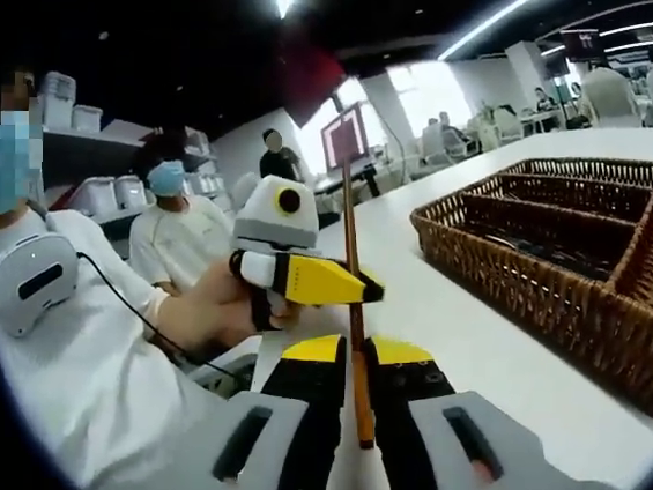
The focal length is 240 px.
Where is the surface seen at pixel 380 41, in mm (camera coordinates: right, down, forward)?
(765, -3221, 2816)

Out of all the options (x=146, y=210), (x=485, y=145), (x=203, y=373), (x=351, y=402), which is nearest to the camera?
(x=351, y=402)

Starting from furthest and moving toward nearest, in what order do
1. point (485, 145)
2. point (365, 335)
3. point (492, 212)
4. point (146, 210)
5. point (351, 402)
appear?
point (485, 145), point (146, 210), point (492, 212), point (365, 335), point (351, 402)

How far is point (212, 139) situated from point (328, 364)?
4705mm

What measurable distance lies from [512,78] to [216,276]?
6024 mm

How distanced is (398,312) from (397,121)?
173.44 inches

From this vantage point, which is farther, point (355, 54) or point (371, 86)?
point (371, 86)

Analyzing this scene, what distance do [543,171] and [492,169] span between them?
0.964 ft

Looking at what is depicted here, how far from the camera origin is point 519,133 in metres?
2.484

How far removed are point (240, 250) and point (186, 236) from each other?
761 millimetres

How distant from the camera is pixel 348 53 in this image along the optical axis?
3.019 meters

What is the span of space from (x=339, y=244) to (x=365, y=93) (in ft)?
14.010

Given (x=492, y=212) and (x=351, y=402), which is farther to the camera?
(x=492, y=212)

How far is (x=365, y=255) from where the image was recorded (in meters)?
0.370

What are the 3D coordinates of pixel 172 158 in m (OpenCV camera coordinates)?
(-0.578, -0.305, 0.740)

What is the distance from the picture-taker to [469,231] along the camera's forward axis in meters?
0.260

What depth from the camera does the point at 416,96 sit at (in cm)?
367.9

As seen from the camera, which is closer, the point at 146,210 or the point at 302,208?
the point at 302,208

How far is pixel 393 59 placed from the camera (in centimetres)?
341.6

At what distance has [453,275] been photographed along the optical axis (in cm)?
21.8

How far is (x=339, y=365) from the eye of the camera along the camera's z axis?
0.087 metres

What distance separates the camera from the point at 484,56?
3.089 m

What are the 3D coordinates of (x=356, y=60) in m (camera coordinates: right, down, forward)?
(0.423, -3.083, 3.249)
